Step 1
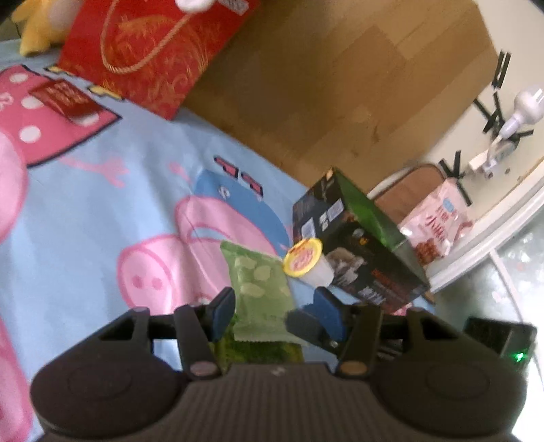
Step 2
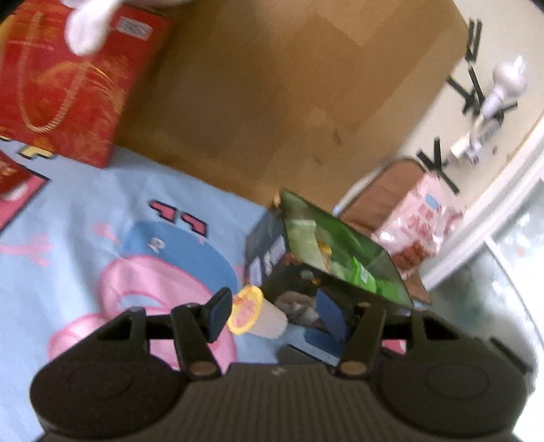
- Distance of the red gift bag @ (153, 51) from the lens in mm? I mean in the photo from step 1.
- approx. 205 mm
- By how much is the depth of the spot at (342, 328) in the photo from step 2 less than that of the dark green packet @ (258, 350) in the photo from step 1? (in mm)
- 66 mm
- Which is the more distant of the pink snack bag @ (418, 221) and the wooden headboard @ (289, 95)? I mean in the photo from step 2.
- the pink snack bag
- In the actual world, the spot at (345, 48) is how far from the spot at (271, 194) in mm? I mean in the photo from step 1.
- approx. 266 mm
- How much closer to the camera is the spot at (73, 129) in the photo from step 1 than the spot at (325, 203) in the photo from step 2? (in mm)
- 342 mm
